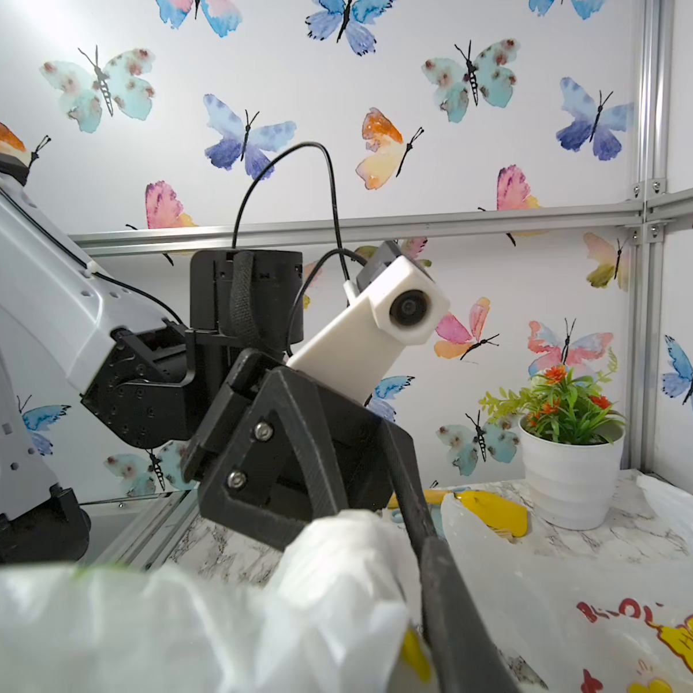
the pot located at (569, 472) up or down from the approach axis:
down
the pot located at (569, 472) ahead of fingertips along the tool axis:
29.6 cm
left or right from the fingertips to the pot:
right
